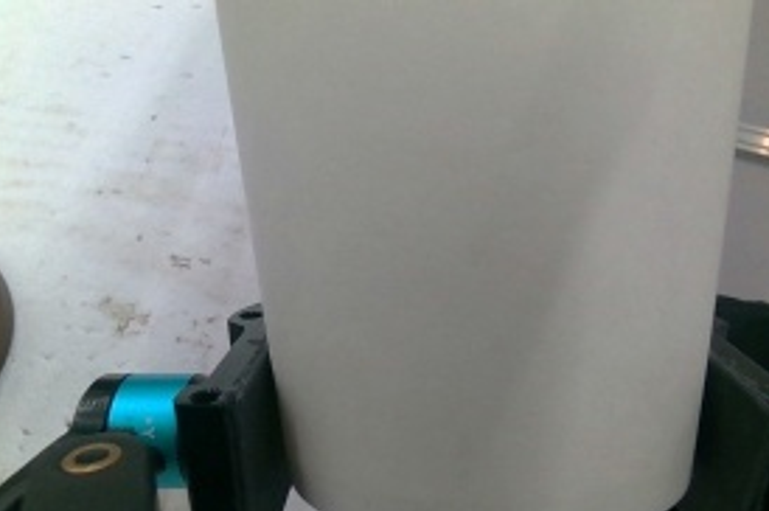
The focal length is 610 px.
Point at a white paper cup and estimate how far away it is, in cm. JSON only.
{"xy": [481, 265], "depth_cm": 5.8}
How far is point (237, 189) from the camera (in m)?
0.265
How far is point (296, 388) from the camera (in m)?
0.070
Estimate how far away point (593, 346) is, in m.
0.061
